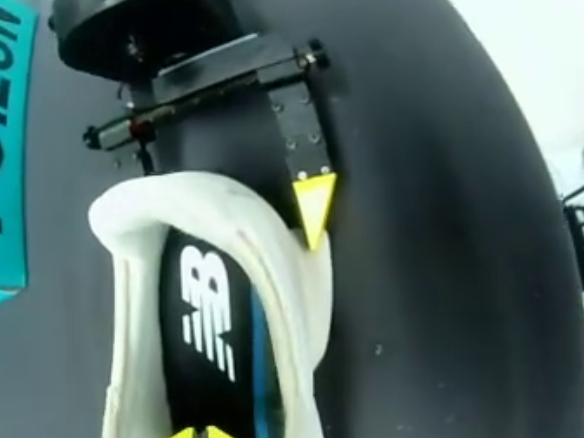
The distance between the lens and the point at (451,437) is 16.7 cm.
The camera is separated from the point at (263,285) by 12.8 cm.
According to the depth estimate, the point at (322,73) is 23.3 cm from the camera.
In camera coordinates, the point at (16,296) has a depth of 25.8 cm.
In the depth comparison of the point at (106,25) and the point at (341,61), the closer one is the point at (106,25).
